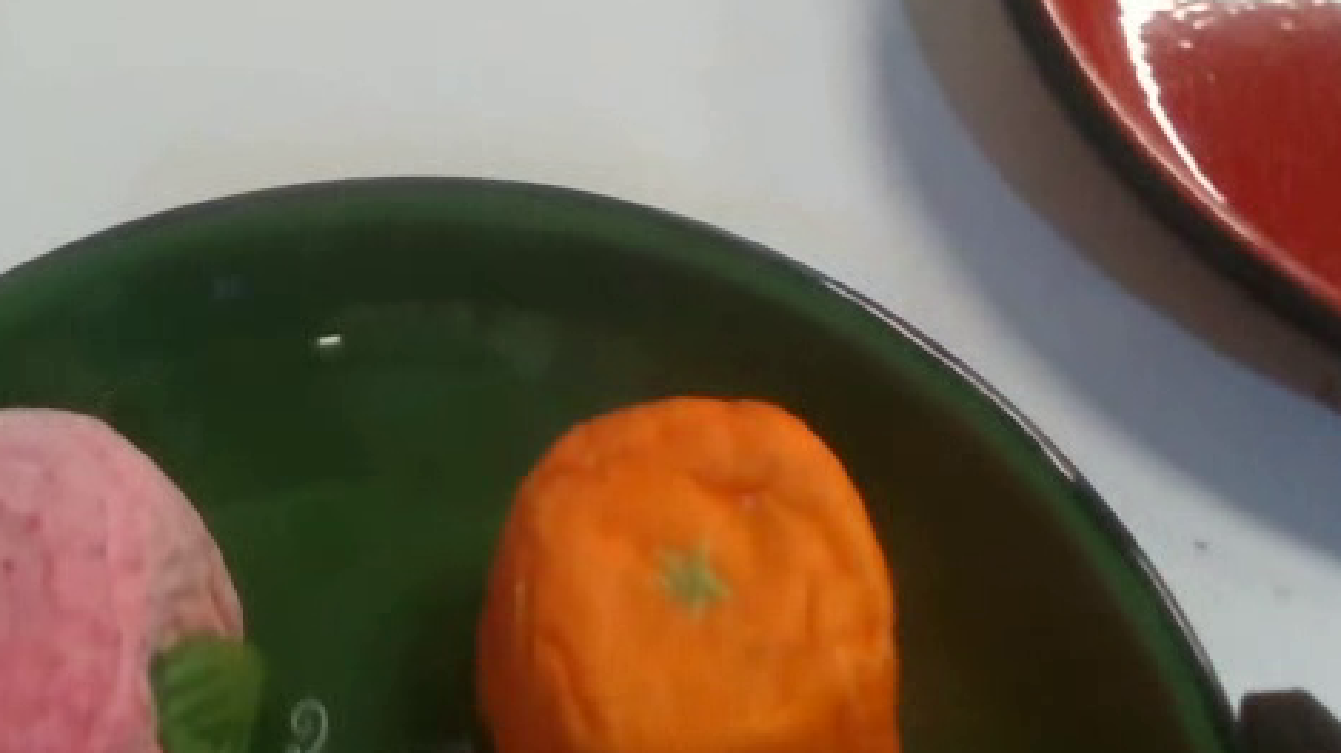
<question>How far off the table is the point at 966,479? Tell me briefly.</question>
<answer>Its height is 2.6cm.</answer>
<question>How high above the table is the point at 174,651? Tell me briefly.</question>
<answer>It's 3.2cm up.</answer>
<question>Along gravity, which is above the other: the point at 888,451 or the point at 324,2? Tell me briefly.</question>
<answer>The point at 888,451 is higher.</answer>
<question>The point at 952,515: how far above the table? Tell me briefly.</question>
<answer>It's 2.1cm up.</answer>
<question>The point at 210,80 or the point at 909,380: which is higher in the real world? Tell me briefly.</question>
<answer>It's the point at 909,380.</answer>
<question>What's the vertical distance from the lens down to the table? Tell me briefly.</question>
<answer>The camera is at 24.1cm.</answer>
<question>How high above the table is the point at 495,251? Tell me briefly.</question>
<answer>Its height is 2.5cm.</answer>
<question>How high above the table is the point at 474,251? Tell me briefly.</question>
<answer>Its height is 2.5cm.</answer>
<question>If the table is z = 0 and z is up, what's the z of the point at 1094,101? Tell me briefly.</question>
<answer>Its height is 3.6cm.</answer>
